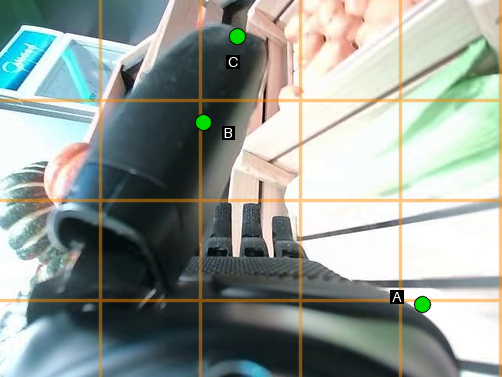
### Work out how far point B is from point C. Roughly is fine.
Just about 37 mm.

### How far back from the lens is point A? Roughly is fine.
270 mm from the camera.

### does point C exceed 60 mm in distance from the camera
Yep.

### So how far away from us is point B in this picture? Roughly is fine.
I'd say 64 mm.

